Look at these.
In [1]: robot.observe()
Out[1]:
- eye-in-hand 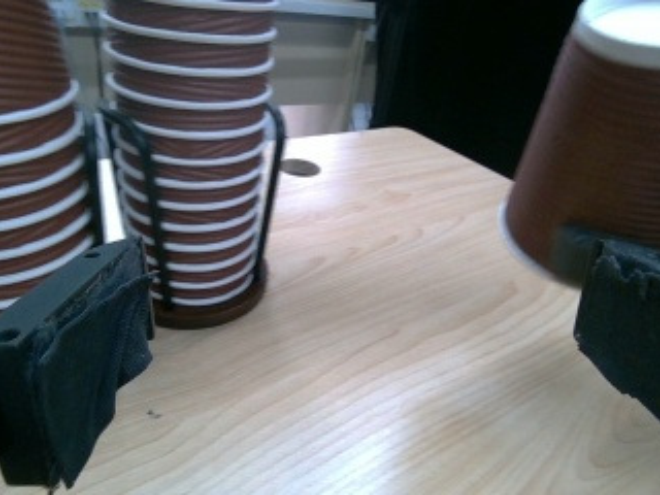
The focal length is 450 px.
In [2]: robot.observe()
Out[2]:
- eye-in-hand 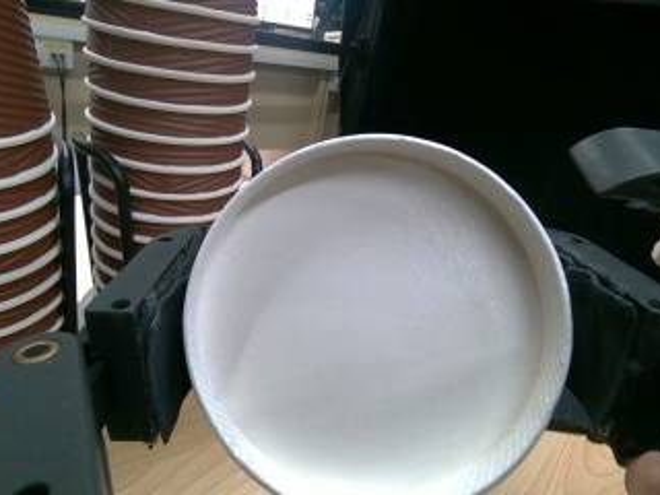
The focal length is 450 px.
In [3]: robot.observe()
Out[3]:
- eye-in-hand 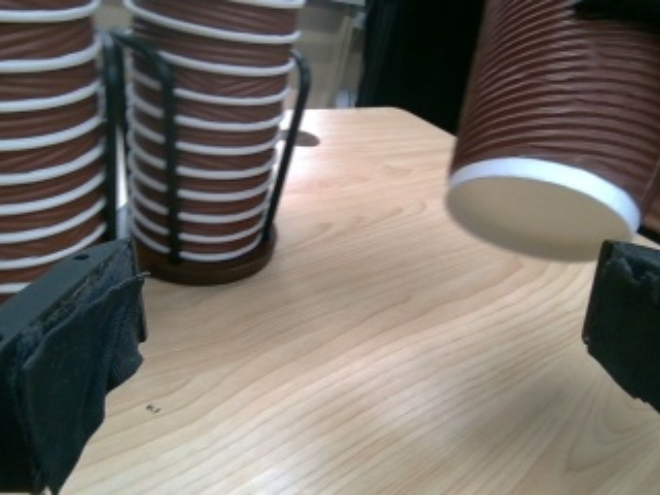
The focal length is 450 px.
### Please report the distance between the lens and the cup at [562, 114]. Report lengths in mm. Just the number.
135

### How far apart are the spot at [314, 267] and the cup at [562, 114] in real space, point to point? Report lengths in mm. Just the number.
199

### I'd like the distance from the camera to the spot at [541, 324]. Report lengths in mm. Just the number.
311

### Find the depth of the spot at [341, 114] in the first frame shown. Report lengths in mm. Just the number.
2045

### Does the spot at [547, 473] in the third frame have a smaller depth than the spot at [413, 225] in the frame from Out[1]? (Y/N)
Y

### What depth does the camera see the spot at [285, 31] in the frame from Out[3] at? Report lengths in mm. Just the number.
223

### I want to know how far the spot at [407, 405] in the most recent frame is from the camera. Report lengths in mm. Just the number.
229

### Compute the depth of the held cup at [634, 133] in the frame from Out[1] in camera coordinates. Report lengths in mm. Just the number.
163

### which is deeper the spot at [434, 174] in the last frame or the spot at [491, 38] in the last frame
spot at [434, 174] in the last frame

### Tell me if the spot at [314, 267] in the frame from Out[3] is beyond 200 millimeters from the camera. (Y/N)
Y

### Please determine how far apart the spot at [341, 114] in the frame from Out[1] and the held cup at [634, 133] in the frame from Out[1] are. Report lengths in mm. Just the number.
1967

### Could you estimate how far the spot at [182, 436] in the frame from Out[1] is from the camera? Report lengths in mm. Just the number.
224

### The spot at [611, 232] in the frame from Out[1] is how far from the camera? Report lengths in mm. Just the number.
188

